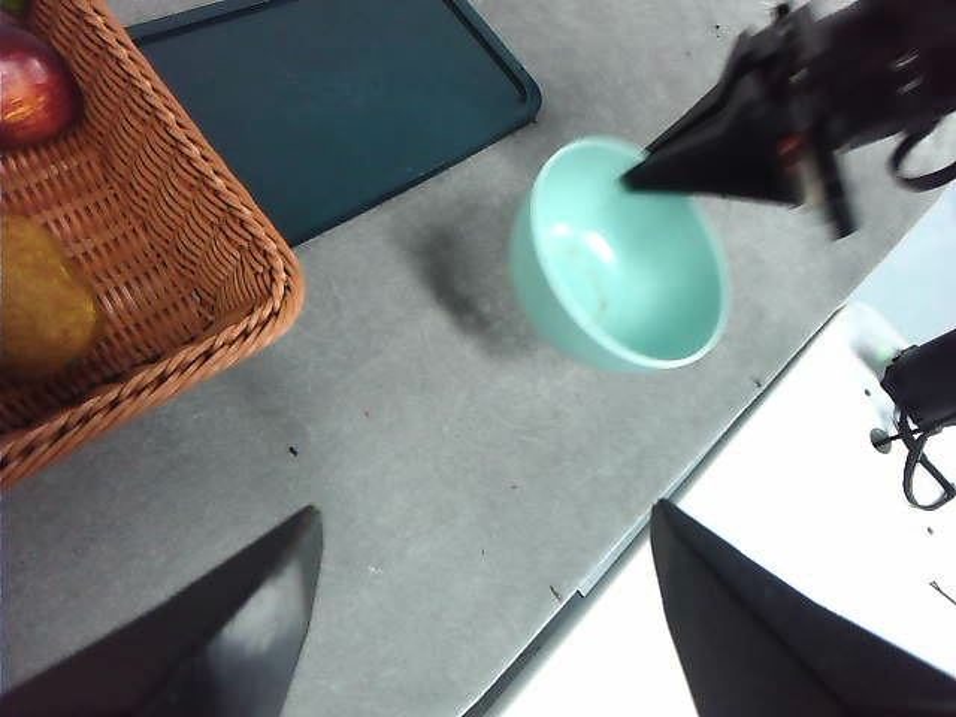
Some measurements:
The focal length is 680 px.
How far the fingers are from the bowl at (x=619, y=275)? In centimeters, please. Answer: 30.6
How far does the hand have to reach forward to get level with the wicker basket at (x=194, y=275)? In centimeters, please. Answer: 23.2
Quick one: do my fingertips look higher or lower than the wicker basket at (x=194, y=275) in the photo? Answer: lower
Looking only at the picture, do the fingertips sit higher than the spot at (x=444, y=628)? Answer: yes
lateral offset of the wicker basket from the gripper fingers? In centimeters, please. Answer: 15.0 left
